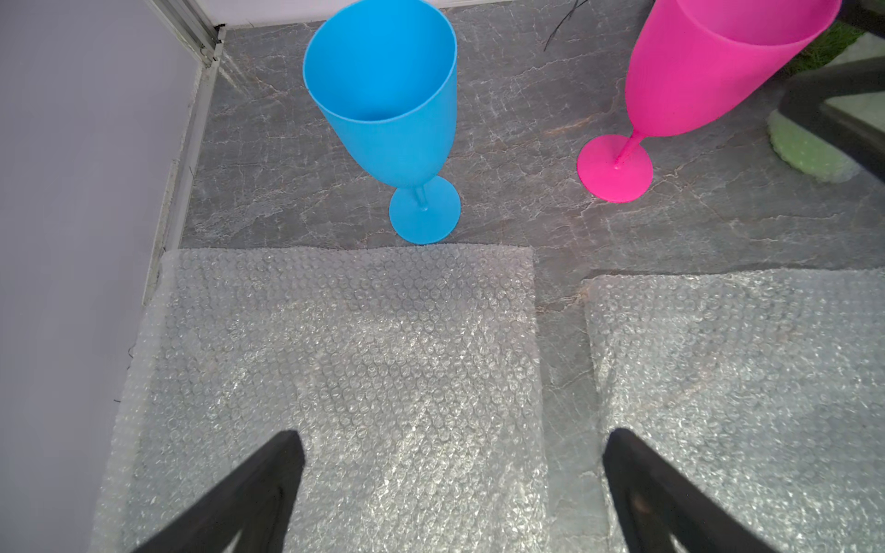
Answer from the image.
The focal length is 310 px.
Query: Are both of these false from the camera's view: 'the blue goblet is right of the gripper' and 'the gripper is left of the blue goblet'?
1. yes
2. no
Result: 1
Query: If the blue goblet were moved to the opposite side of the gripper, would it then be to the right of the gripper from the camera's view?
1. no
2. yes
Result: 2
